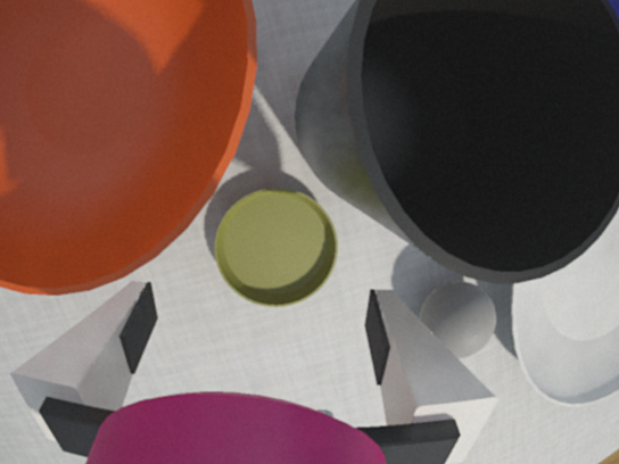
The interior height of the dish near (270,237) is 8 mm.
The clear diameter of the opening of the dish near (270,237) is 54 mm.
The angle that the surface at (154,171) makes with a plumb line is 51°.
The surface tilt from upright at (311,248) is 90°.
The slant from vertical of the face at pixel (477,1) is 0°.
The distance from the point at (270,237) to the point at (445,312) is 90 mm.
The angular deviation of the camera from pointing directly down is 14°.
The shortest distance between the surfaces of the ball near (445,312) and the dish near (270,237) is 50 mm.
